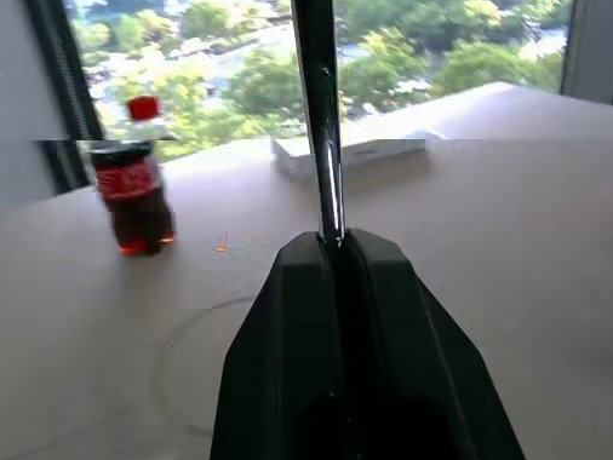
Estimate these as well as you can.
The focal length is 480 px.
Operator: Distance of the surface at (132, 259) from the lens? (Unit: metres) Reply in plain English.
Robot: In this image, the depth of the surface at (132, 259) is roughly 0.381 metres.
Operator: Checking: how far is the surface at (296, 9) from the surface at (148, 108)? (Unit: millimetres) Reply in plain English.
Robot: The surface at (148, 108) lies at a distance from the surface at (296, 9) of about 321 millimetres.
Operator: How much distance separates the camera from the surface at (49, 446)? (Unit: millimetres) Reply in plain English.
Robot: Seen from the camera, the surface at (49, 446) lies at a depth of 234 millimetres.
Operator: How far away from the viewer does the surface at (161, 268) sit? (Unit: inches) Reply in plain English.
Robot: From the lens, the surface at (161, 268) is about 14.5 inches away.
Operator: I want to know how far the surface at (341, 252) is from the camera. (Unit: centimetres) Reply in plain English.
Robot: The surface at (341, 252) lies at roughly 9.0 centimetres from the camera.
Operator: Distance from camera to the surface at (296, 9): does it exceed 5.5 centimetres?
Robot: yes
